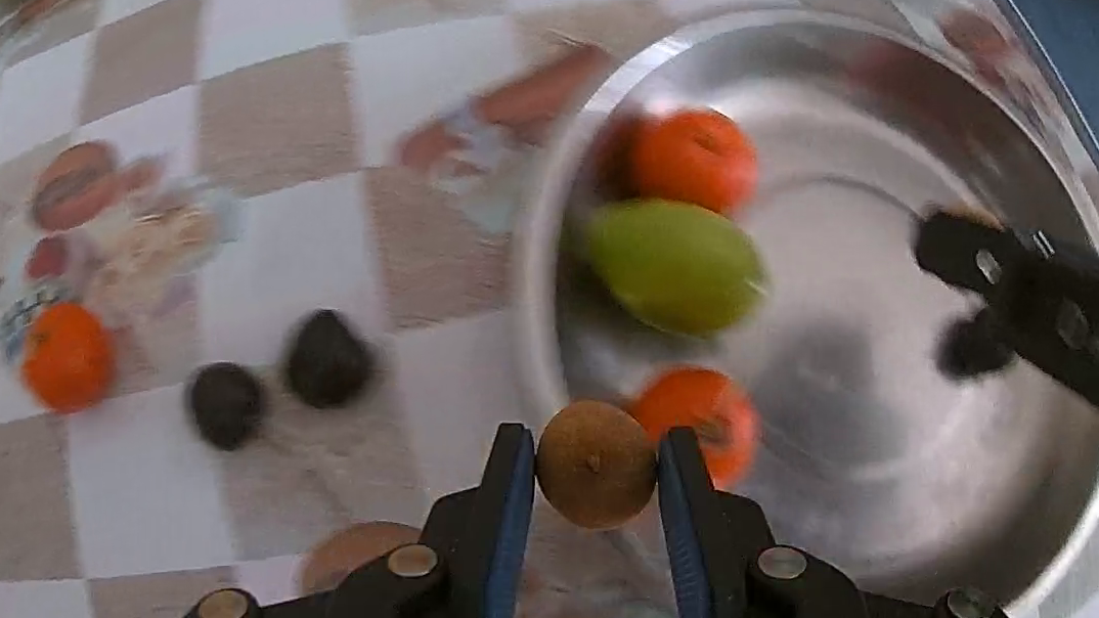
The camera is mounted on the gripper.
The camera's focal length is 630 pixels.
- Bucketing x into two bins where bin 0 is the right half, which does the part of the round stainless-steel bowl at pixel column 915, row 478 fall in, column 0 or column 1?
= column 0
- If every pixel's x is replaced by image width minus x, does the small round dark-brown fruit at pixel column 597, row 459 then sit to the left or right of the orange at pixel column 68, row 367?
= left
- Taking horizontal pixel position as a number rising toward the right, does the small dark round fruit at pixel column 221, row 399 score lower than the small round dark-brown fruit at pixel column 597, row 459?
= yes
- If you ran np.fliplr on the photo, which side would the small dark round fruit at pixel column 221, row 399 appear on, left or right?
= right
